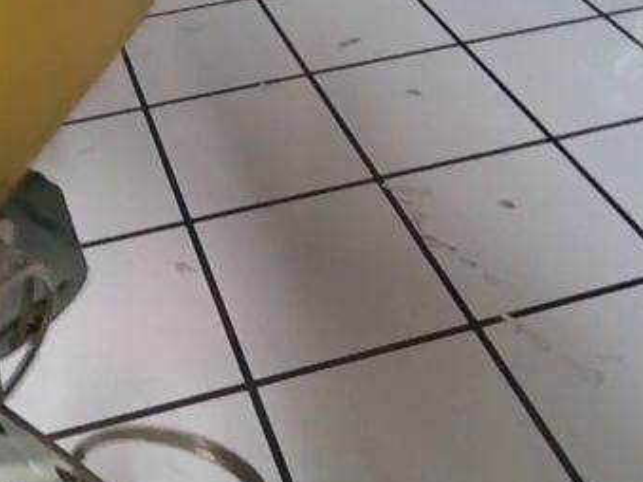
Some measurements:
Depth of the surface at <355, 164> from the viewer?
Options: 81.4 cm | 40.0 cm
40.0 cm
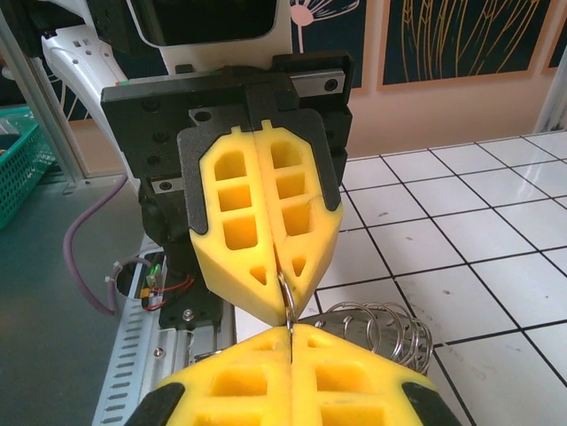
Depth of the surface at <546, 115> from the viewer?
Options: 76.6 cm | 39.1 cm
76.6 cm
